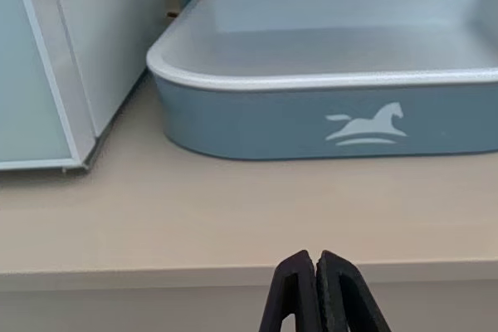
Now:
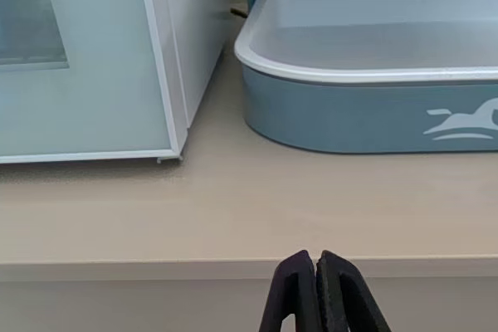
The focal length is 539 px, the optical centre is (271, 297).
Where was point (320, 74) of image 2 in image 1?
[221, 81]
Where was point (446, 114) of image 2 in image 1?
[346, 120]
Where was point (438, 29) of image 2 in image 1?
[372, 32]
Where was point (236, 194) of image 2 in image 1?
[137, 203]
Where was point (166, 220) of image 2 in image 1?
[62, 230]
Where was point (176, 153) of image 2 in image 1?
[78, 162]
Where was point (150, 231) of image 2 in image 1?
[44, 242]
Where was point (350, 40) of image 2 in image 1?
[283, 44]
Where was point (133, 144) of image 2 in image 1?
[35, 154]
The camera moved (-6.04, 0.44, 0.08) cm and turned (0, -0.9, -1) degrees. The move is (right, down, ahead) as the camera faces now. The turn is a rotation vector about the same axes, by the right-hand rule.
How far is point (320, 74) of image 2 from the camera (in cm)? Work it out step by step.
Same point in image 1: (221, 81)
Lens distortion: small
Without the rotation = (221, 81) rotated by (0, 0.9, 1) degrees = (233, 81)
Parallax in x = 233 − 320 = -87 px
Pixels from centre = 233 − 271 = -38 px
Depth = (focal length × move right − pixels from centre × move ahead) ÷ parallax = (539 × (-6.04) − (-38) × 0.08) ÷ (-87) = (-3255.56 − (-3.04)) ÷ (-87) = -3252.52 ÷ (-87) = 37.4 cm
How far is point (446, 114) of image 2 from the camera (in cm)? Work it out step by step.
Same point in image 1: (346, 120)
Lens distortion: small
Without the rotation = (346, 120) rotated by (0, 0.9, 1) degrees = (358, 121)
Parallax in x = 358 − 446 = -88 px
Pixels from centre = 358 − 271 = 87 px
Depth = (focal length × move right − pixels from centre × move ahead) ÷ parallax = (539 × (-6.04) − 87 × 0.08) ÷ (-88) = (-3255.56 − 6.96) ÷ (-88) = -3262.52 ÷ (-88) = 37.1 cm
